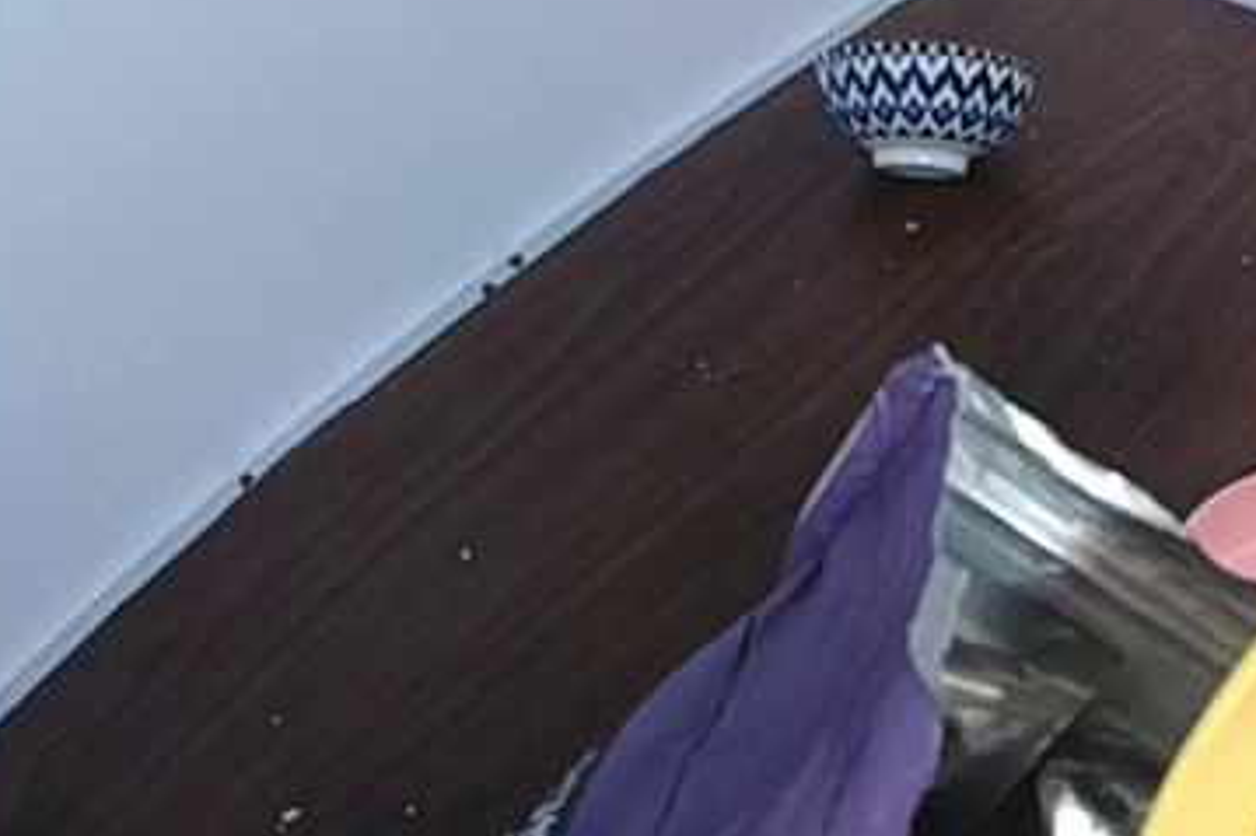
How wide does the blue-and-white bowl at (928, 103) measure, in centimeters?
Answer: 10.0 cm
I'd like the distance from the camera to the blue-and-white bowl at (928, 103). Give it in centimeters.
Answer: Estimated at 54.4 cm.
